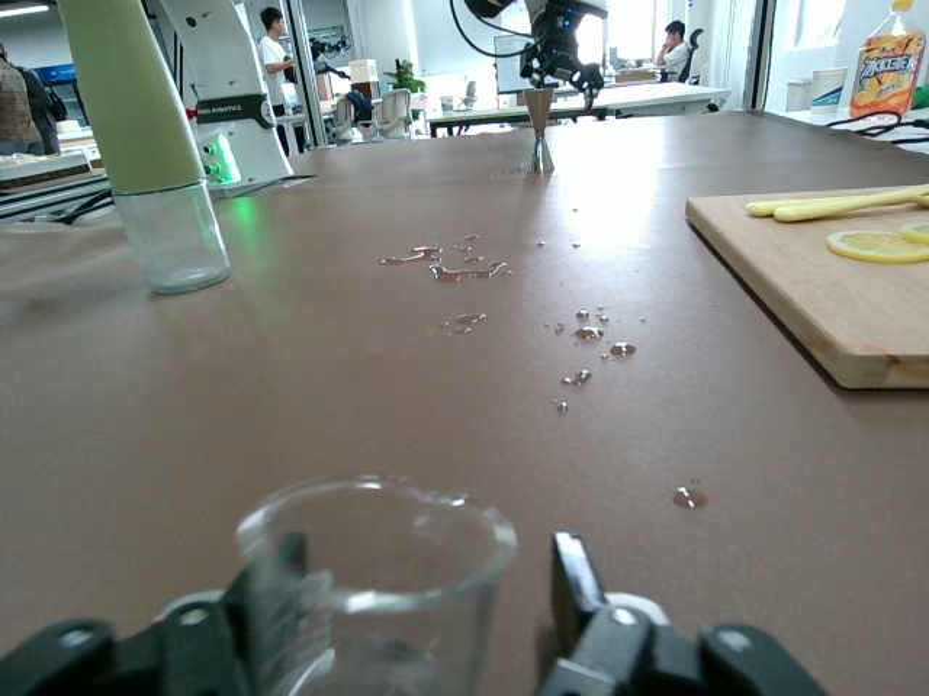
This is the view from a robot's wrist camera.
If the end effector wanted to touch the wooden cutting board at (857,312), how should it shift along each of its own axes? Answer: 199 millimeters right, then 66 millimeters up, then 111 millimeters forward
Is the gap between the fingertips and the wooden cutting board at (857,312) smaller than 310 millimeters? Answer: yep
